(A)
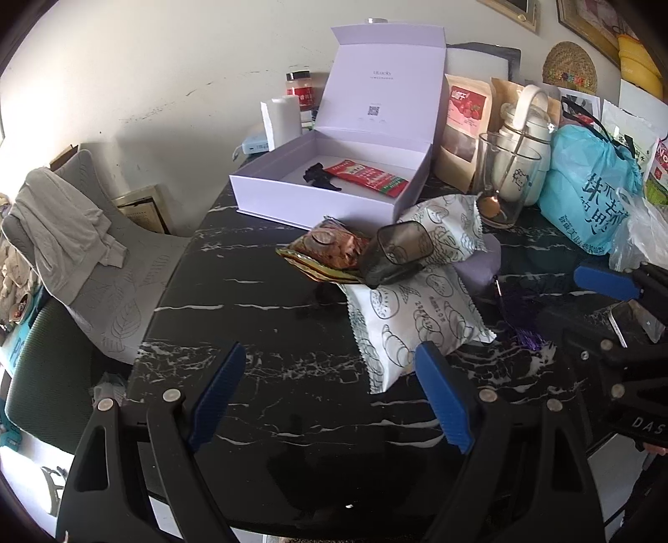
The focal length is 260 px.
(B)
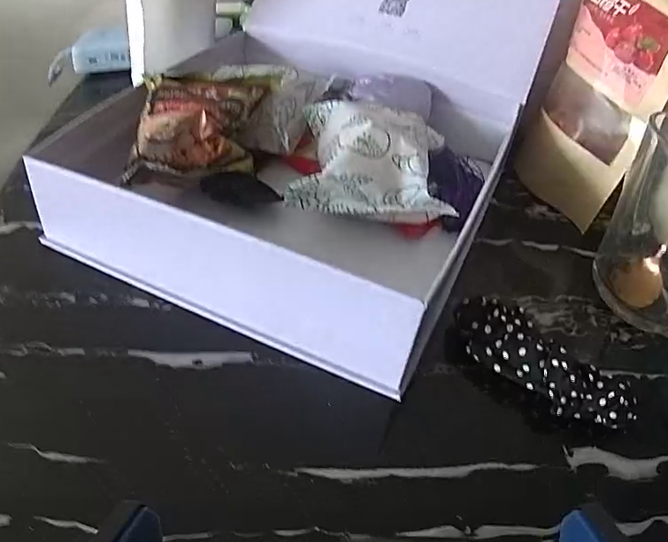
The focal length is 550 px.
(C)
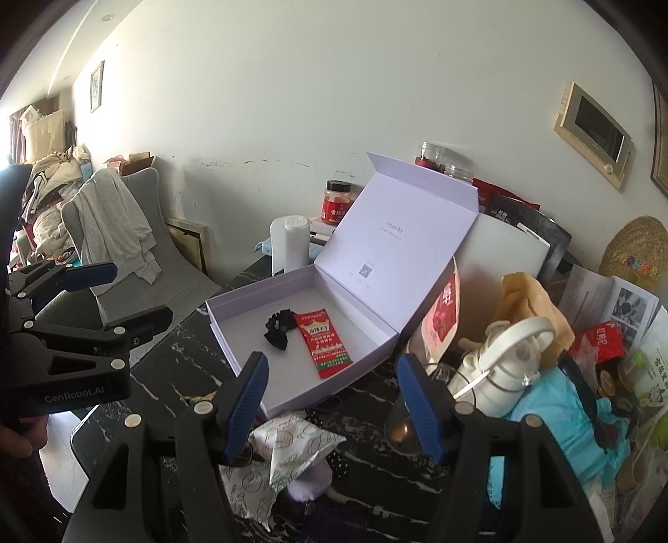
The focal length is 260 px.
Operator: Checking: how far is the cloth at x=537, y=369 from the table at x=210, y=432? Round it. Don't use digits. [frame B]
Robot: seventeen centimetres
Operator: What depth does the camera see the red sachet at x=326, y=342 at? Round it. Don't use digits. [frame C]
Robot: forty-one centimetres
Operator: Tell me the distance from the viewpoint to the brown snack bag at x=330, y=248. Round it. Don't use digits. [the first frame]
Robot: twenty-five centimetres
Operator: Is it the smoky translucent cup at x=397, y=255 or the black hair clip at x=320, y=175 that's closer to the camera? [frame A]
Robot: the smoky translucent cup
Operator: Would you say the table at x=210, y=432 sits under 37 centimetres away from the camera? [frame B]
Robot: yes
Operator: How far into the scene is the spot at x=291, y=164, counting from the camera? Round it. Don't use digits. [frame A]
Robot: forty-seven centimetres
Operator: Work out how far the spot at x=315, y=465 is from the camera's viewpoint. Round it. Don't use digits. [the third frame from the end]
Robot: fifteen centimetres
